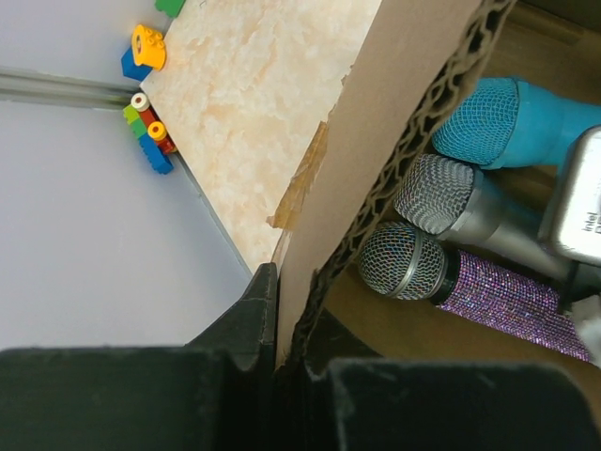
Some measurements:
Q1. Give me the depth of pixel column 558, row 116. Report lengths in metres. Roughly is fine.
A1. 0.21 metres.

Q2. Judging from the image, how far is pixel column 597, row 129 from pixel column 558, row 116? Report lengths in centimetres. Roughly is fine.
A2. 10 centimetres.

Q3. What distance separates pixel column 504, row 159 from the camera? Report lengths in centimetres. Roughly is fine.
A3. 22 centimetres.

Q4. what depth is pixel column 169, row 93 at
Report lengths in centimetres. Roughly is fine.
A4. 60 centimetres.

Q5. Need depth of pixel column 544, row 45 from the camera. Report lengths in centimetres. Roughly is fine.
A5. 23 centimetres.

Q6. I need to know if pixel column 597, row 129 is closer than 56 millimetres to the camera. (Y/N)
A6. N.

